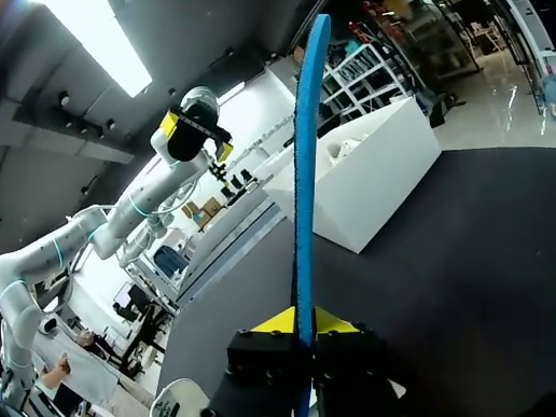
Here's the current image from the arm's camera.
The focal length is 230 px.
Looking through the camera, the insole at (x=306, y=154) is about 0.08 meters away.
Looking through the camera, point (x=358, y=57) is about 2.65 meters away.
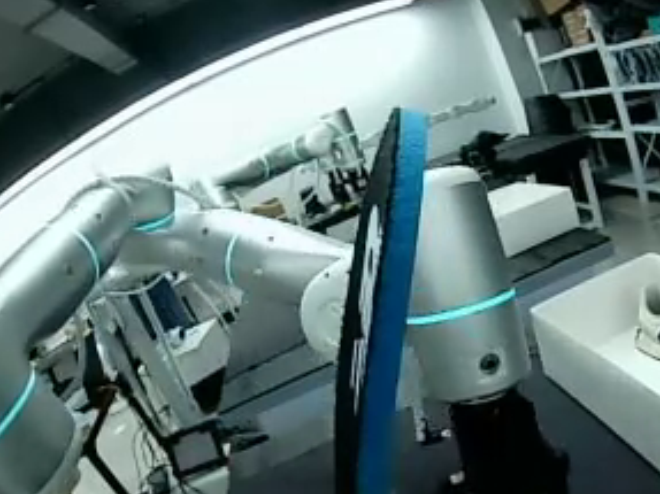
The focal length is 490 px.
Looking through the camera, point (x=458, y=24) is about 4.57 meters away.
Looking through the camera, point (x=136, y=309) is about 2.02 meters away.
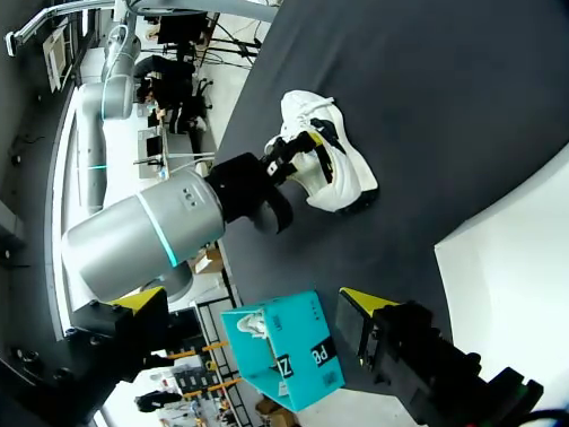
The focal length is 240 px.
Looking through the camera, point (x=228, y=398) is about 2.20 meters away.
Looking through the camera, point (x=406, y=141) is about 0.33 meters away.
